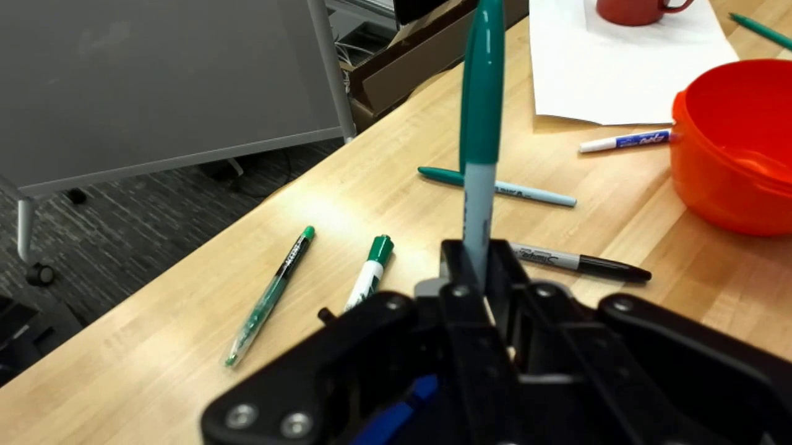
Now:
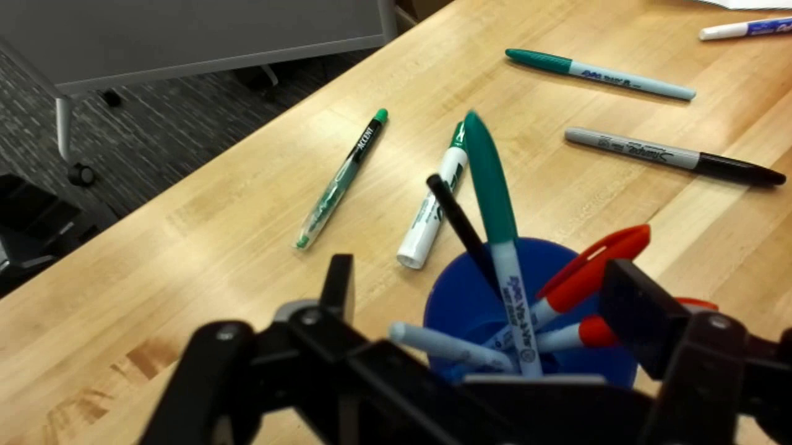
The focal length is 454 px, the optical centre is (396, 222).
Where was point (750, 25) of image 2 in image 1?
[617, 139]
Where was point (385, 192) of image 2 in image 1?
[311, 304]
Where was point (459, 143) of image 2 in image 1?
[376, 256]
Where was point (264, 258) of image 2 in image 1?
[196, 377]
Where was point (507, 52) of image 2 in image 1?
[419, 169]
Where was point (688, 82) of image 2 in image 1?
[570, 191]
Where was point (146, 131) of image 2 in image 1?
[110, 226]
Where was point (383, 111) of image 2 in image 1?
[310, 228]
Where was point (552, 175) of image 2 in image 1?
hidden
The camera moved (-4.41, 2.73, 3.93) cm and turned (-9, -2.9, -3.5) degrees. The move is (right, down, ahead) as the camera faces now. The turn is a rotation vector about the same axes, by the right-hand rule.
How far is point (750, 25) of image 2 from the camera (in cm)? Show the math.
In image 1: (617, 139)
Lens distortion: small
Corrected for the turn = (617, 139) rotated by (9, 2.9, 3.5) degrees = (663, 75)
Parallax in x = 663 - 750 = -87 px
Pixels from centre = 663 - 396 = 267 px
Depth = (focal length · move right - pixels from centre · move ahead) / parallax = (454 · (-4.41) - 267 · 3.93) / (-87) = (-2002.14 - 1049.31) / (-87) = -3051.45 / (-87) = 35.1 cm
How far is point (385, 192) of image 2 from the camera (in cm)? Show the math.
In image 1: (311, 304)
Lens distortion: small
Corrected for the turn = (311, 304) rotated by (9, 2.9, 3.5) degrees = (333, 227)
Parallax in x = 333 - 385 = -52 px
Pixels from centre = 333 - 396 = -63 px
Depth = (focal length · move right - pixels from centre · move ahead) / parallax = (454 · (-4.41) - (-63) · 3.93) / (-52) = (-2002.14 - (-247.59)) / (-52) = -1754.55 / (-52) = 33.7 cm
